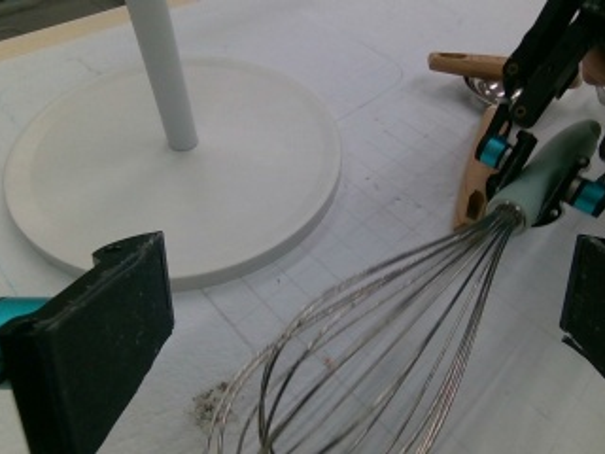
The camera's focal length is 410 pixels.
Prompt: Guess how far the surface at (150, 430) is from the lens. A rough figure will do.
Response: 176 mm

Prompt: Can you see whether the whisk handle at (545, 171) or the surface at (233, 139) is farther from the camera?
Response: the surface at (233, 139)

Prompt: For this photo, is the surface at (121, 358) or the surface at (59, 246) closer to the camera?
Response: the surface at (121, 358)

